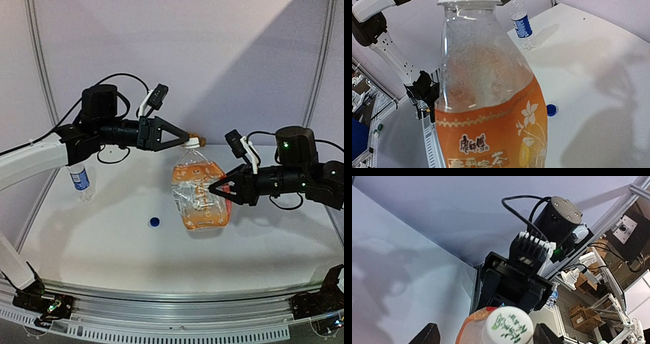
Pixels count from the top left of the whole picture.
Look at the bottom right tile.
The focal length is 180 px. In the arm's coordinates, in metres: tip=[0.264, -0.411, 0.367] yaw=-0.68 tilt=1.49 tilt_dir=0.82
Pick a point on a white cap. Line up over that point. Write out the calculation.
White cap: at (506, 326)
Where the gripper would land: (486, 333)
Gap right in the picture ≈ 0.008 m
Gap up in the picture ≈ 0.003 m
Picture right, in the arm's axes = (cos(yaw), sin(yaw)) = (cos(-0.68), sin(-0.68)) = (0.778, -0.629)
Picture up, in the arm's axes = (-sin(yaw), cos(yaw)) = (0.629, 0.778)
Move = gap right * picture right + gap up * picture up = 0.008 * (0.778, -0.629) + 0.003 * (0.629, 0.778) = (0.008, -0.003) m
New position = tip + move = (0.264, -0.411) + (0.008, -0.003) = (0.272, -0.414) m
Length of the move = sqrt(0.008^2 + (-0.003)^2) = 0.009 m
Lined up before moving (within 0.02 m)? 0.009 < 0.02, so yes
